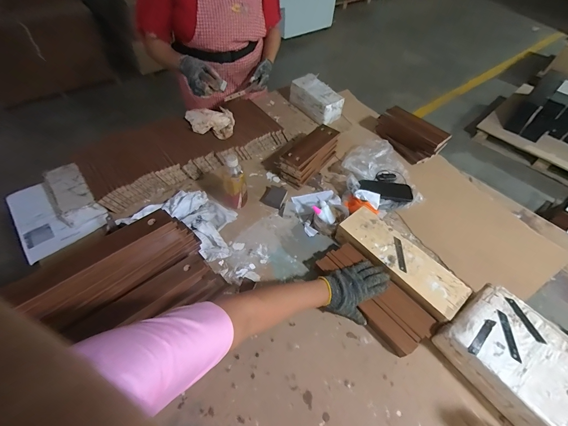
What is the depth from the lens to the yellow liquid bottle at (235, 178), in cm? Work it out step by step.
Edge pixels: (229, 154), (239, 209)
Physical span across the line of sight ≈ 16.3 cm
Span in the image = √((239 − 229)² + (209 − 154)²) = 56 px
Focal length ≈ 270 px
Distance from the camera = focal length × physical span ÷ span in the image = 270 × 16.3 ÷ 56 = 78.6 cm
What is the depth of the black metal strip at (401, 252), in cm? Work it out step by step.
Edge pixels: (396, 237), (403, 271)
Physical span across the line of sight ≈ 9.0 cm
Span in the image = √((403 − 396)² + (271 − 237)²) = 35 px
Distance from the camera = focal length × physical span ÷ span in the image = 270 × 9.0 ÷ 35 = 69.4 cm
